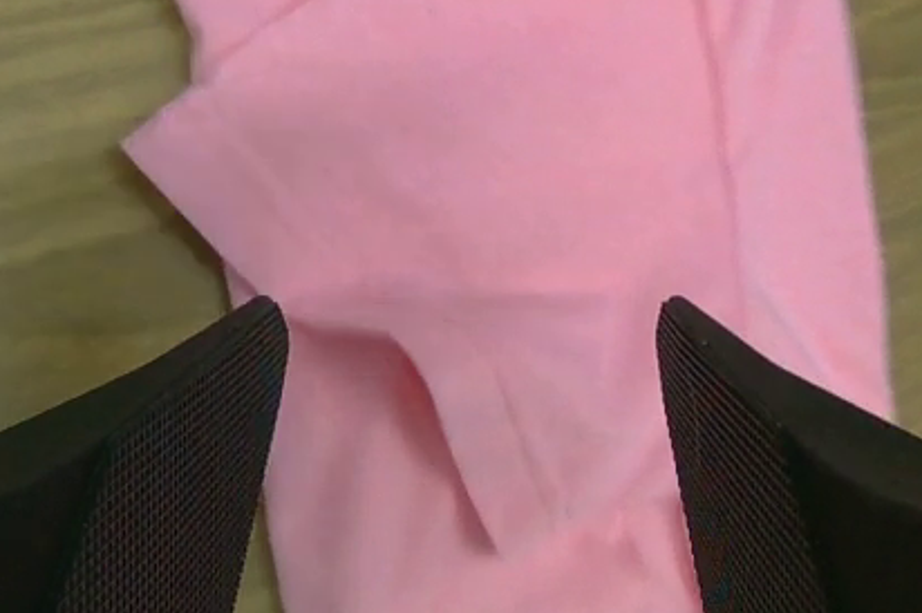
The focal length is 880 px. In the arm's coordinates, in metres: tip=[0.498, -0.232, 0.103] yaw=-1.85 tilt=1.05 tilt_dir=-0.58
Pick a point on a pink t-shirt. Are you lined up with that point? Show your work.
Pink t-shirt: pixel (524, 90)
Going straight down, the gripper lands at: (327, 299)
Error right in the image ≈ 0.058 m
Error up in the image ≈ 0.060 m
Image right, in the arm's axes = (cos(yaw), sin(yaw)) = (cos(-1.85), sin(-1.85)) = (-0.276, -0.961)
Image up, in the arm's axes = (-sin(yaw), cos(yaw)) = (0.961, -0.276)
Move = error right · image right + error up · image up = 0.058 · (-0.276, -0.961) + 0.060 · (0.961, -0.276) = (0.042, -0.072) m
New position = tip + move = (0.498, -0.232) + (0.042, -0.072) = (0.540, -0.304) m
Distance to move = √(0.042² + (-0.072)²) = 0.083 m
Lined up (within 0.02 m)? 0.083 ≥ 0.02, so no
